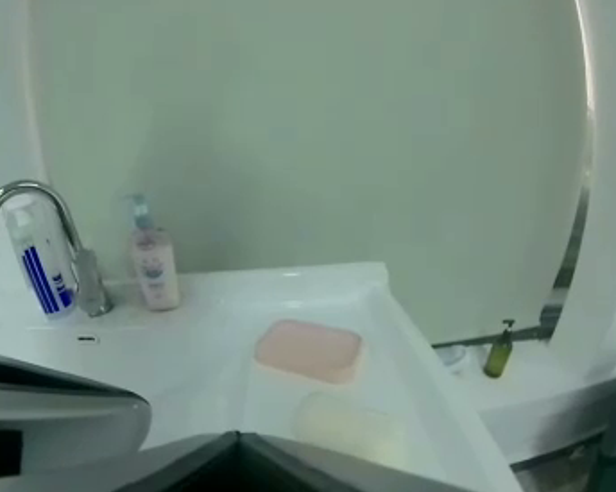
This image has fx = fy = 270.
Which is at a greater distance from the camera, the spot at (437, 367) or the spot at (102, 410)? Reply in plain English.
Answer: It would be the spot at (437, 367).
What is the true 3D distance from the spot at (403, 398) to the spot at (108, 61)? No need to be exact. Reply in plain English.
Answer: Looks like 32 inches.
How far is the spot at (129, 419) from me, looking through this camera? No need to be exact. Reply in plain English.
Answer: It's about 3 inches away.
